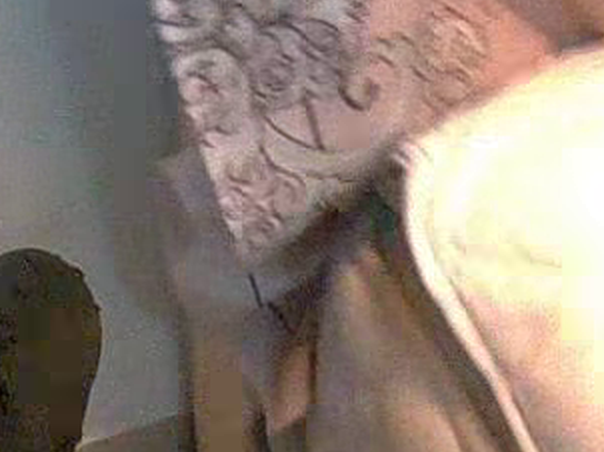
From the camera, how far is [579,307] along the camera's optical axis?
1.152 feet

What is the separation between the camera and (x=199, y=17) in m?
0.32

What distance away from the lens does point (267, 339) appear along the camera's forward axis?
51.6 centimetres

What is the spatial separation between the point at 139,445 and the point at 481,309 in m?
0.57

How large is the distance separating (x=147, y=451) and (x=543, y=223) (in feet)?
1.95

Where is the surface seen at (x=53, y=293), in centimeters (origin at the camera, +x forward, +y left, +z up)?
(9.0, 2.7, -0.7)

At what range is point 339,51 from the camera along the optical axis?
0.35 m

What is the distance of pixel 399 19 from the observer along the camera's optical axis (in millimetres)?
357

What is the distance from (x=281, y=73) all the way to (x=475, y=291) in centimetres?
13.0

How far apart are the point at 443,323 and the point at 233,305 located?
14.8 centimetres

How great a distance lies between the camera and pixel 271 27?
324 millimetres

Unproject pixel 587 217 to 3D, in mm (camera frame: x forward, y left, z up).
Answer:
(374, -129, 4)

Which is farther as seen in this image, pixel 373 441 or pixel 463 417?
pixel 373 441

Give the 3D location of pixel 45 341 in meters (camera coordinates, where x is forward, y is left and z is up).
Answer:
(0.086, 0.027, -0.012)

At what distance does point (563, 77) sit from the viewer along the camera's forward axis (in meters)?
0.44

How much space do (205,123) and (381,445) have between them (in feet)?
0.73

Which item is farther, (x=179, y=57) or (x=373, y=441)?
(x=373, y=441)

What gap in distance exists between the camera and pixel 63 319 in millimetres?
91

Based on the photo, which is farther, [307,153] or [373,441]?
[373,441]

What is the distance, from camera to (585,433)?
33.3 centimetres

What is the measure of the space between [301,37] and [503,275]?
0.14m
